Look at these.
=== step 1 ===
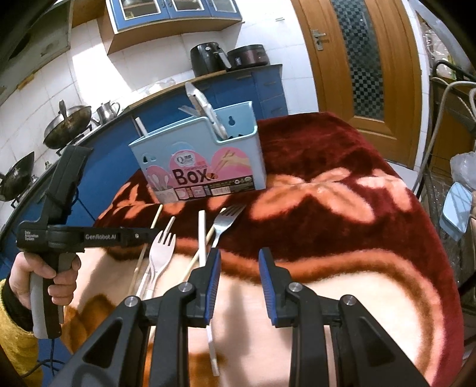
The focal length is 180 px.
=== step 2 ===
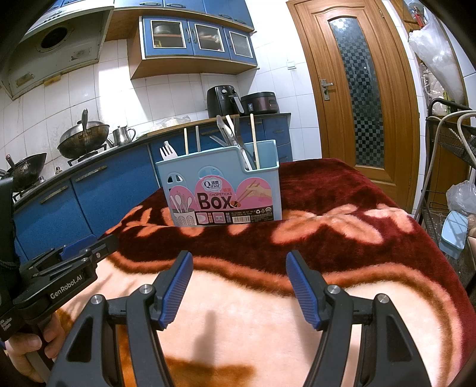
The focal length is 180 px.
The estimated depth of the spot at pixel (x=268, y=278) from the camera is 0.16 metres.
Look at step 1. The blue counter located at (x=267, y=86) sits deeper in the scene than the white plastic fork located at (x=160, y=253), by 0.96 metres.
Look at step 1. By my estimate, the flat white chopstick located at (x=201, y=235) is 0.19 metres from the camera.
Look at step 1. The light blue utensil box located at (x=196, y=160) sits 0.23 metres from the camera.
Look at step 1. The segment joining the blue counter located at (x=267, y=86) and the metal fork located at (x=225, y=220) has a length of 1.35 metres.
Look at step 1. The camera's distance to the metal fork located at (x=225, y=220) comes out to 0.20 metres.
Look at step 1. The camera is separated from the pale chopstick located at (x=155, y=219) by 0.25 metres.
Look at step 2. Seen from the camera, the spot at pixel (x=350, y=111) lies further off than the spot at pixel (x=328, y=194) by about 0.77 metres.
